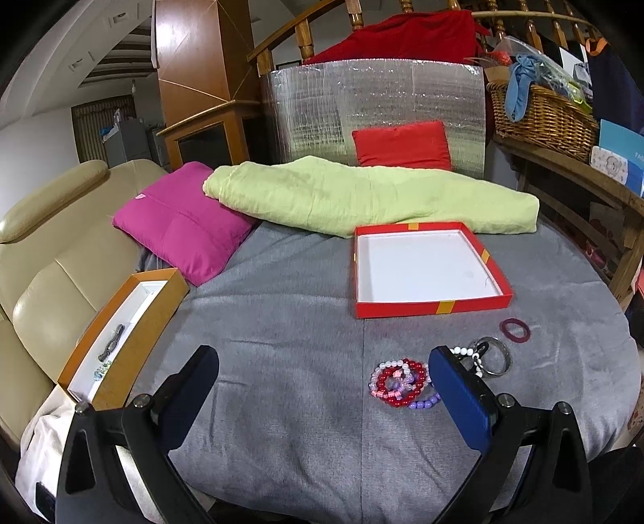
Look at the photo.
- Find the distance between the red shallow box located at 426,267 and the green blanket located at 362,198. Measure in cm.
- Looks like 23.5 centimetres.
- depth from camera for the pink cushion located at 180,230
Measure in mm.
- 520 millimetres or so.
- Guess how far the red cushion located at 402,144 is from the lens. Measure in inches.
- It's 35.0 inches away.
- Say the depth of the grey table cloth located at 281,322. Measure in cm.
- It's roughly 38.7 centimetres from the lens.
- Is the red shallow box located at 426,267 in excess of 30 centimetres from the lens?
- Yes.
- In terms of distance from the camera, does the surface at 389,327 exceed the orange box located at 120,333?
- No.
